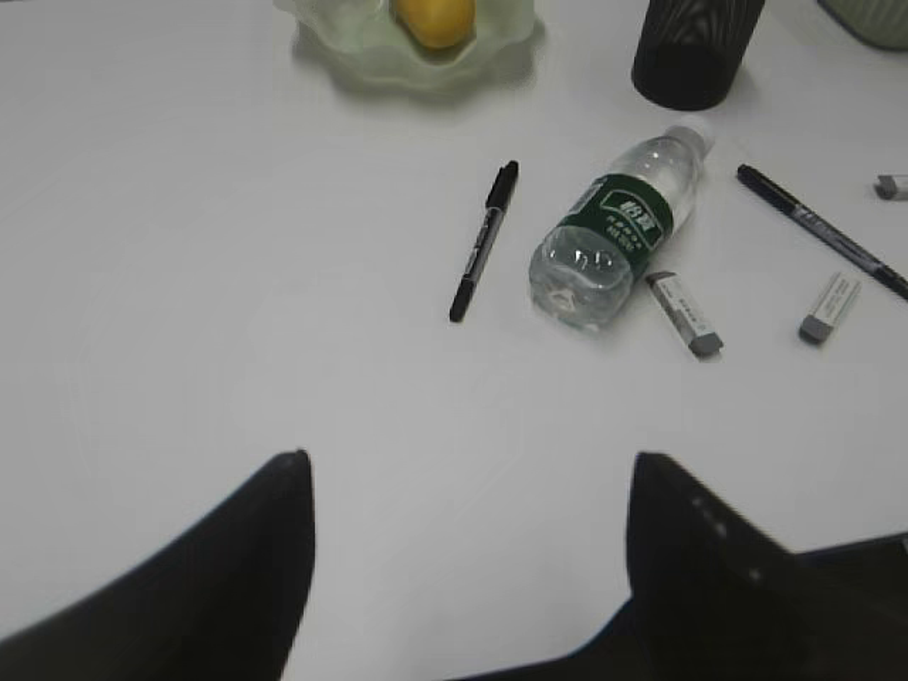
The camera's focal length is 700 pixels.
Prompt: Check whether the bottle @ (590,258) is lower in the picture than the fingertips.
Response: Nope

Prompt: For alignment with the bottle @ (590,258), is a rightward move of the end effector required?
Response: Yep

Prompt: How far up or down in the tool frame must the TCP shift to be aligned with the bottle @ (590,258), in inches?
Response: Down by 1.5 inches

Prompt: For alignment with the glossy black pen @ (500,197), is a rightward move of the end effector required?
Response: Yep

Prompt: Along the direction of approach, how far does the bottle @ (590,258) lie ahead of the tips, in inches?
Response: 10.9 inches

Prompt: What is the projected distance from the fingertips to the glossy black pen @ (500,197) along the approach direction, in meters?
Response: 0.367 meters

